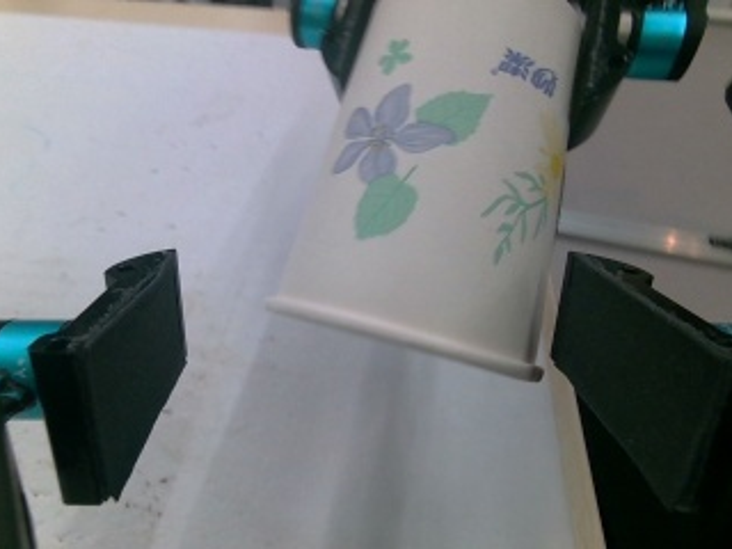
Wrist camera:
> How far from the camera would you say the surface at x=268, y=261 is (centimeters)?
25.1 centimetres
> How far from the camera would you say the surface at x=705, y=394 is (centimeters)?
7.1 centimetres
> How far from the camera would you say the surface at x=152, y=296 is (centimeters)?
8.9 centimetres
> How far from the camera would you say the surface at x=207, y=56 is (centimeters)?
41.3 centimetres
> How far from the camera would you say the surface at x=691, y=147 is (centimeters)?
133.3 centimetres
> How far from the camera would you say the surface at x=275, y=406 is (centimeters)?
19.7 centimetres
